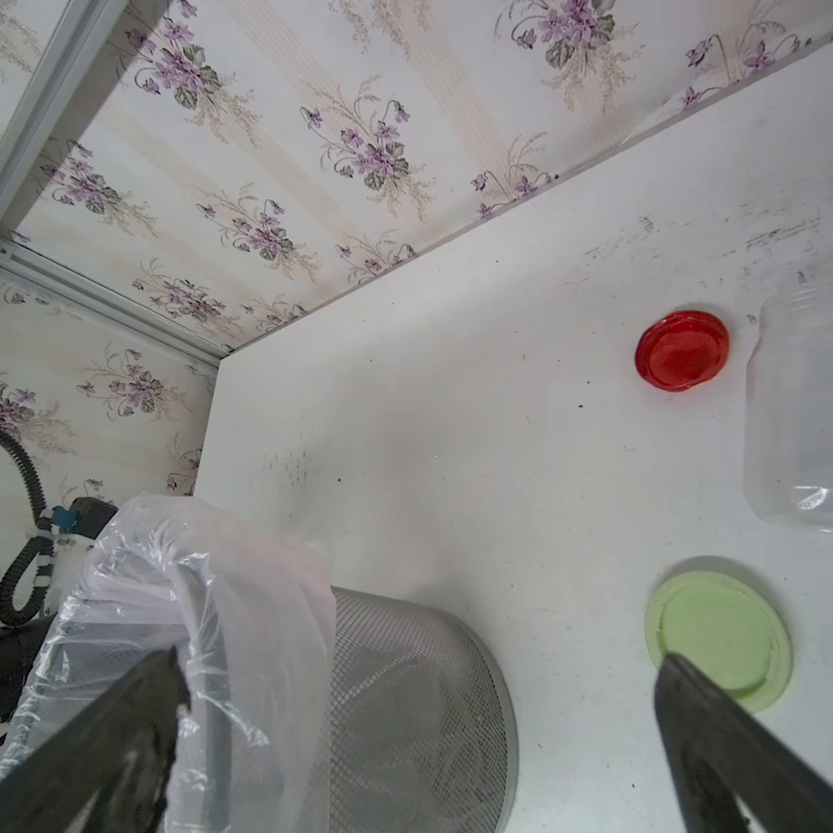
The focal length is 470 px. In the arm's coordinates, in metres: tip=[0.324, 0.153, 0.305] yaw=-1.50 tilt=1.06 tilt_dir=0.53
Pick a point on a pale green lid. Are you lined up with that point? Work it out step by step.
Pale green lid: pixel (711, 620)
Where the gripper would land if lowered vertically: (696, 662)
Error right in the picture ≈ 0.015 m
Error up in the picture ≈ 0.024 m
Picture right, in the arm's axes = (cos(yaw), sin(yaw)) = (cos(-1.50), sin(-1.50)) = (0.071, -0.997)
Picture up, in the arm's axes = (-sin(yaw), cos(yaw)) = (0.997, 0.071)
Move = error right × picture right + error up × picture up = 0.015 × (0.071, -0.997) + 0.024 × (0.997, 0.071) = (0.025, -0.013) m
Goal = tip + move = (0.324, 0.153) + (0.025, -0.013) = (0.349, 0.140) m
Length of the move = √(0.025² + (-0.013)²) = 0.028 m
Lined up (within 0.02 m)? 0.028 ≥ 0.02, so no
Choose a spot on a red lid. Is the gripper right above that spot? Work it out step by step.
Red lid: pixel (684, 345)
Where the gripper would land if lowered vertically: (696, 662)
Error right in the picture ≈ 0.038 m, after correcting for the viewing angle (in raw pixels, the point is left of the landing spot)
Error up in the picture ≈ 0.213 m
Picture right, in the arm's axes = (cos(yaw), sin(yaw)) = (cos(-1.50), sin(-1.50)) = (0.071, -0.997)
Picture up, in the arm's axes = (-sin(yaw), cos(yaw)) = (0.997, 0.071)
Move = error right × picture right + error up × picture up = 0.038 × (0.071, -0.997) + 0.213 × (0.997, 0.071) = (0.215, -0.023) m
Goal = tip + move = (0.324, 0.153) + (0.215, -0.023) = (0.539, 0.130) m
Length of the move = √(0.215² + (-0.023)²) = 0.216 m
Lined up (within 0.02 m)? 0.216 ≥ 0.02, so no
